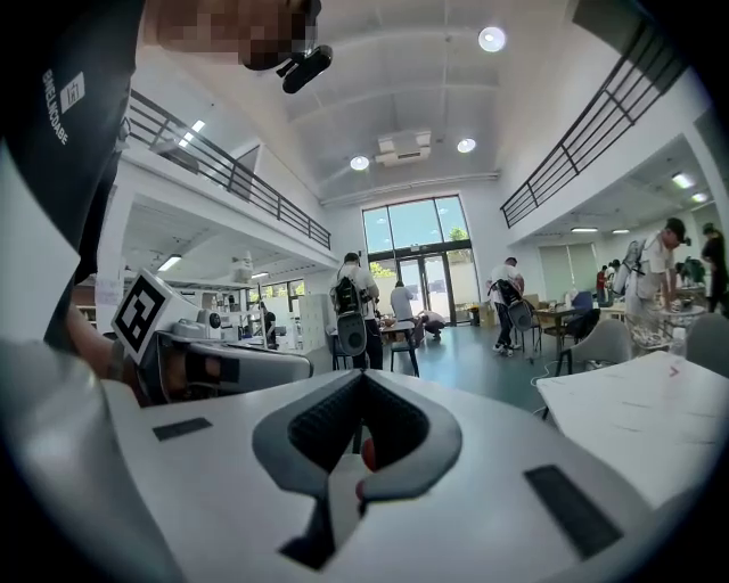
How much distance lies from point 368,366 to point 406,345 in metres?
0.65

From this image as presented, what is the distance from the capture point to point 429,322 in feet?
13.37

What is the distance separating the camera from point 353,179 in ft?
16.44

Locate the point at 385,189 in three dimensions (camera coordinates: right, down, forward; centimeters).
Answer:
(67.4, -322.8, 527.2)

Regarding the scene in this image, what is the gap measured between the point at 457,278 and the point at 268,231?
5277 mm

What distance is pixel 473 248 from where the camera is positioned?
4.81 metres

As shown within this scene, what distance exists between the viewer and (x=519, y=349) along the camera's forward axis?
85.25 inches

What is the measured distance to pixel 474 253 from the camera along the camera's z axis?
4774mm

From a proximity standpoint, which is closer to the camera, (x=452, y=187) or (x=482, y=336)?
(x=482, y=336)

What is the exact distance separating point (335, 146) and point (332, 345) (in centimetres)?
479.2

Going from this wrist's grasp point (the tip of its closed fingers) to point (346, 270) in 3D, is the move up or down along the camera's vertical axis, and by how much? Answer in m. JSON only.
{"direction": "up", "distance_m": 0.232}

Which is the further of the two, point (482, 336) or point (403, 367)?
point (482, 336)

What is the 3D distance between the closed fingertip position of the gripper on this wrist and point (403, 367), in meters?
2.82

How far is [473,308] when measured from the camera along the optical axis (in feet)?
15.22

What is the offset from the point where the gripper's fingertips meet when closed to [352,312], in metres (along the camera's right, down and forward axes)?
(-0.128, 0.226, 1.663)

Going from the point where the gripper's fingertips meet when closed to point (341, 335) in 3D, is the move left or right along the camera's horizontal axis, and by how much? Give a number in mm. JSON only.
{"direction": "left", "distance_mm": 253}

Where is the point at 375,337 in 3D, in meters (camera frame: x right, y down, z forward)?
(0.114, 0.600, 1.928)

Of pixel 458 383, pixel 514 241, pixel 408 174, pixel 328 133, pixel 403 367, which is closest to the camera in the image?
pixel 458 383

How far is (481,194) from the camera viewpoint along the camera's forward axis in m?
4.64

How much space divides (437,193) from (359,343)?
5602 mm

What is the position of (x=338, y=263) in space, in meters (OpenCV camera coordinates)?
(-0.919, -0.773, 5.842)

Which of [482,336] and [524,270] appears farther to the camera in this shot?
[524,270]

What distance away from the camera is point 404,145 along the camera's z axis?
3750mm

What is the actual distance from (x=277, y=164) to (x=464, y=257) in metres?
6.10

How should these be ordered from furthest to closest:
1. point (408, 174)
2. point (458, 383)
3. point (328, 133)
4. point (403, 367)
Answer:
point (408, 174)
point (328, 133)
point (403, 367)
point (458, 383)

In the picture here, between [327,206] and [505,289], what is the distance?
233.83 inches

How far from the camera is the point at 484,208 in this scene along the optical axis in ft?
15.11
